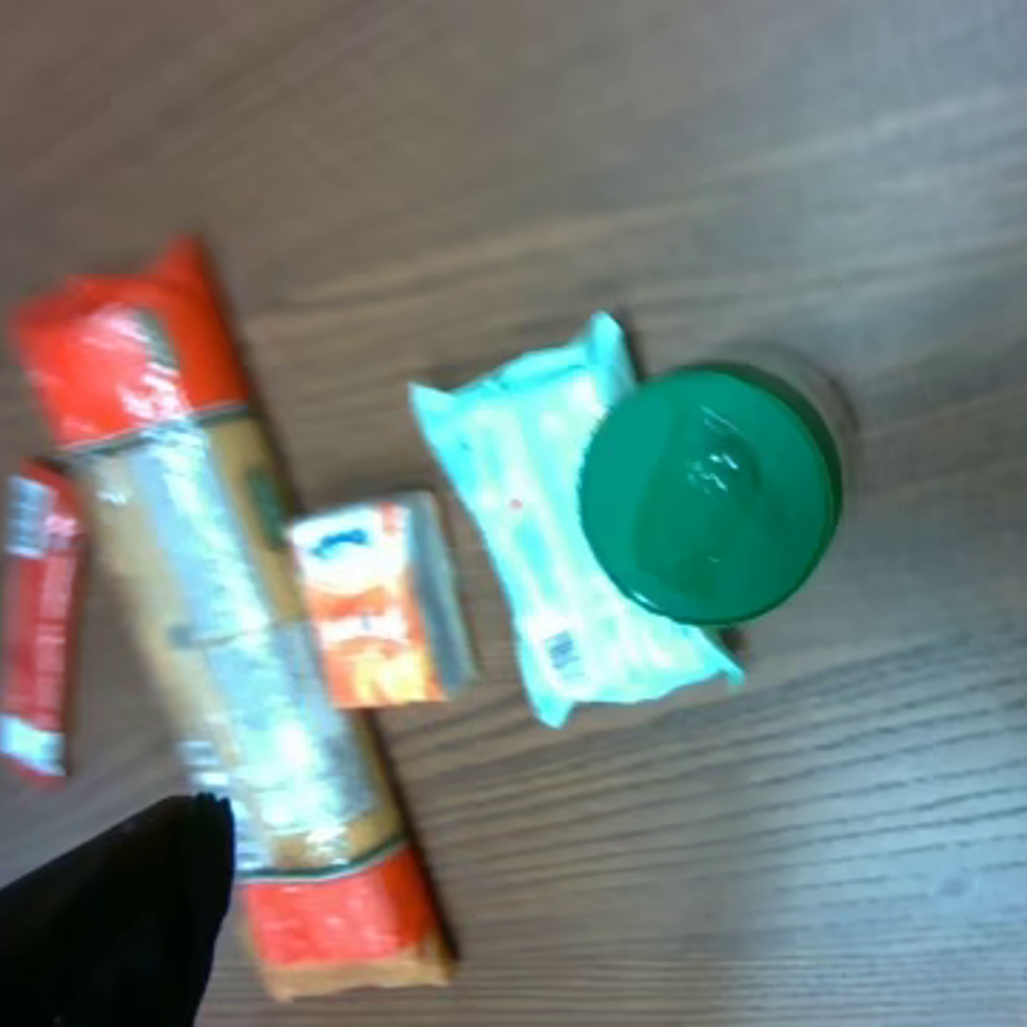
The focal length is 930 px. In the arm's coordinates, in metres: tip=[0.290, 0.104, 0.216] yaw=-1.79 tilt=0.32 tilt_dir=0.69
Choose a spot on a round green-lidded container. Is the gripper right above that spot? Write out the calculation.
Round green-lidded container: pixel (711, 460)
Spot straight below the gripper: (800, 523)
Offset right in the image ~ -0.023 m
Offset up in the image ~ 0.014 m
Image right, in the arm's axes = (cos(yaw), sin(yaw)) = (cos(-1.79), sin(-1.79)) = (-0.217, -0.976)
Image up, in the arm's axes = (-sin(yaw), cos(yaw)) = (0.976, -0.217)
Move = offset right * image right + offset up * image up = -0.023 * (-0.217, -0.976) + 0.014 * (0.976, -0.217) = (0.019, 0.019) m
New position = tip + move = (0.290, 0.104) + (0.019, 0.019) = (0.309, 0.123) m
Length of the move = sqrt(0.019**2 + 0.019**2) = 0.027 m
Lined up (within 0.02 m)? 0.027 >= 0.02, so no
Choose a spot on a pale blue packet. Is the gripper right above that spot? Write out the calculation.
Pale blue packet: pixel (606, 654)
Spot straight below the gripper: (800, 523)
Offset right in the image ~ -0.071 m
Offset up in the image ~ -0.068 m
Image right, in the arm's axes = (cos(yaw), sin(yaw)) = (cos(-1.79), sin(-1.79)) = (-0.217, -0.976)
Image up, in the arm's axes = (-sin(yaw), cos(yaw)) = (0.976, -0.217)
Move = offset right * image right + offset up * image up = -0.071 * (-0.217, -0.976) + (-0.068) * (0.976, -0.217) = (-0.051, 0.084) m
New position = tip + move = (0.290, 0.104) + (-0.051, 0.084) = (0.239, 0.188) m
Length of the move = sqrt((-0.051)**2 + 0.084**2) = 0.098 m
Lined up (within 0.02 m)? 0.098 >= 0.02, so no
